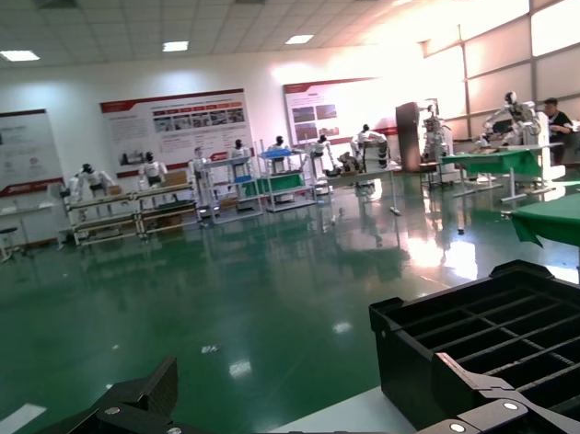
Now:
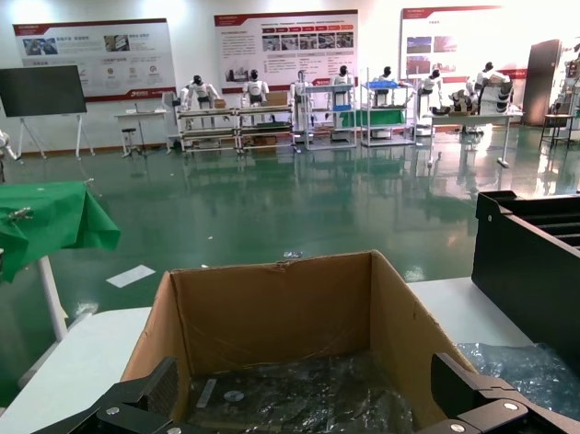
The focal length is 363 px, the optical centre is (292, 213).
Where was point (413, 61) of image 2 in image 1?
[301, 128]
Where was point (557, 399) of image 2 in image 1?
out of view
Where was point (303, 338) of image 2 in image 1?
out of view
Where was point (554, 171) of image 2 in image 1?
[438, 211]
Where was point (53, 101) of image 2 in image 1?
out of view
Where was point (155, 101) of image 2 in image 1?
[39, 195]
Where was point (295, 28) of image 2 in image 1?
[185, 109]
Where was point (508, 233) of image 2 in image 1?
[402, 351]
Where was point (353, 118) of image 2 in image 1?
[255, 187]
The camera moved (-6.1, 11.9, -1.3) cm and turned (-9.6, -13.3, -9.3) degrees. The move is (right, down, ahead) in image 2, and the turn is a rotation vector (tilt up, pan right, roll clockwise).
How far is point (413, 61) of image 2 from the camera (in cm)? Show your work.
Same point in image 1: (301, 128)
Lens distortion: small
Corrected for the turn = (301, 128) rotated by (9.6, 13.3, 9.3) degrees = (411, 66)
Shift in y = 66 - 61 = 5 px, too small to triangulate
Estimated depth ~ 615.2 cm
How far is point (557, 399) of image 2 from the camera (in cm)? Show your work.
Same point in image 1: out of view, so can't triangulate
Estimated depth ~ 38.5 cm
